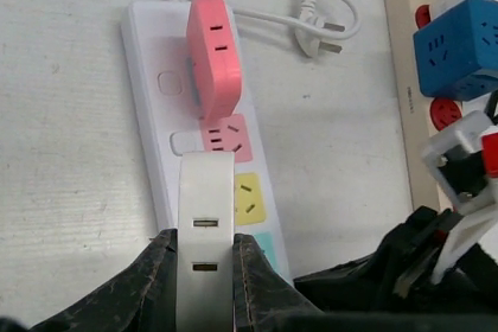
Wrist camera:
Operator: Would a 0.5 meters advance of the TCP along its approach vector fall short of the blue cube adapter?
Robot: no
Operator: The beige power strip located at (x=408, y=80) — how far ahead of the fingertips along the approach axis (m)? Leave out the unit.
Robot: 0.261
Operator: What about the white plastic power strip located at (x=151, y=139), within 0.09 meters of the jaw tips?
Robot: no
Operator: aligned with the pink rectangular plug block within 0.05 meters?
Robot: yes
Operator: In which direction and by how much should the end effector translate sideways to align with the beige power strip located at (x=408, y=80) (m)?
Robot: right by 0.167
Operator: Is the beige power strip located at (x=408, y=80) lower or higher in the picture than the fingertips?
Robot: higher
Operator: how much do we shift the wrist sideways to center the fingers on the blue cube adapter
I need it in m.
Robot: right by 0.190
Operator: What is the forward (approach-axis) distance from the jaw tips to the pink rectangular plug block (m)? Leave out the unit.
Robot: 0.143
